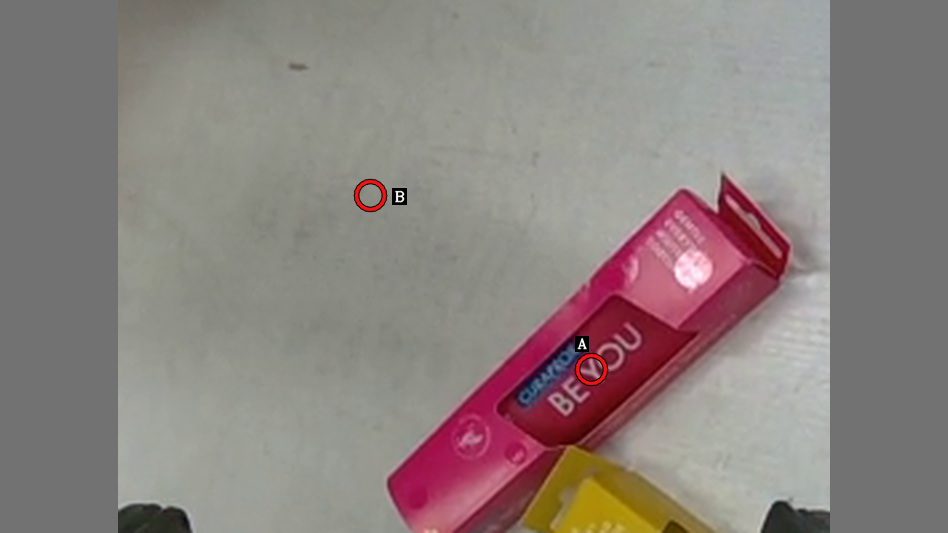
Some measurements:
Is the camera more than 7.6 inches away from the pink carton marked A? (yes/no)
Yes

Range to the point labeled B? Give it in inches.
18.9 inches

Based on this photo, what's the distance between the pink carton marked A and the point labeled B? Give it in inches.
6.0 inches

